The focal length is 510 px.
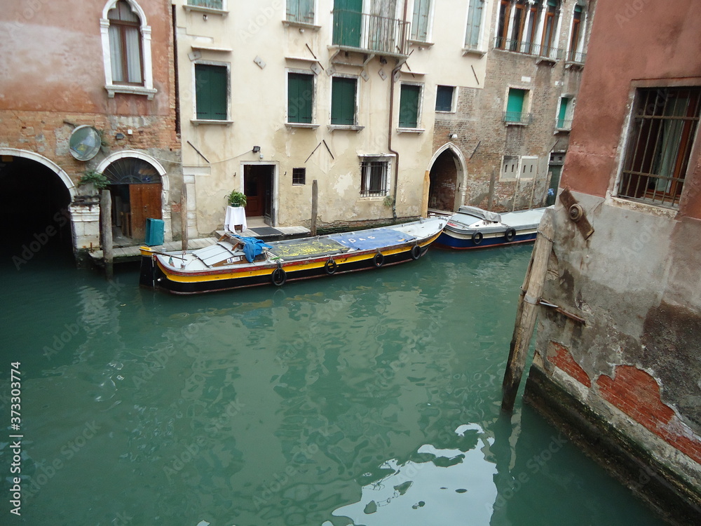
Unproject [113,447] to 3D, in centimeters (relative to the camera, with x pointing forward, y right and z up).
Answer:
(601, -279, -217)

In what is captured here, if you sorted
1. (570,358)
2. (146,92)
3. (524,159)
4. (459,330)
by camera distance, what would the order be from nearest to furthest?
(570,358)
(459,330)
(146,92)
(524,159)

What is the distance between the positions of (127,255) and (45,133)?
2948mm

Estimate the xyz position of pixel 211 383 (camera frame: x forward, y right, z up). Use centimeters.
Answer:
(741, -203, -176)

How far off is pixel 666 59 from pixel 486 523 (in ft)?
15.8

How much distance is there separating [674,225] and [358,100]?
34.5ft

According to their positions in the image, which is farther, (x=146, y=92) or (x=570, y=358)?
(x=146, y=92)

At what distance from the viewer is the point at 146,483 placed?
550 cm

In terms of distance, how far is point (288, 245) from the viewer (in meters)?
12.0

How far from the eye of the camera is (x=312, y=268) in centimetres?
1140

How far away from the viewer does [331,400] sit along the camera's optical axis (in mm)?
7129

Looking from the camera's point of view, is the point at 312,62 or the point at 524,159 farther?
the point at 524,159

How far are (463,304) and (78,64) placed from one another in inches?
369

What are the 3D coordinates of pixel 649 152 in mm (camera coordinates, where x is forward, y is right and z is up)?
(5203, 3055, 1128)

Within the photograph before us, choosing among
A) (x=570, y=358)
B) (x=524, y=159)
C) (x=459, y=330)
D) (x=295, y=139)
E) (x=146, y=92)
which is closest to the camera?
(x=570, y=358)

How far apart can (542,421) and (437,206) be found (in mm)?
12219

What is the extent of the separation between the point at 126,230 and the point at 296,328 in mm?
5584

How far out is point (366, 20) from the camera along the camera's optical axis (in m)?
13.4

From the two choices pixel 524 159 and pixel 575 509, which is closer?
pixel 575 509

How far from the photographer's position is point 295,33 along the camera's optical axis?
1259cm

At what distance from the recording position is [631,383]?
17.2ft

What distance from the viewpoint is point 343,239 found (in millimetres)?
12680

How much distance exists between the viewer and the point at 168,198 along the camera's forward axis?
39.9 feet
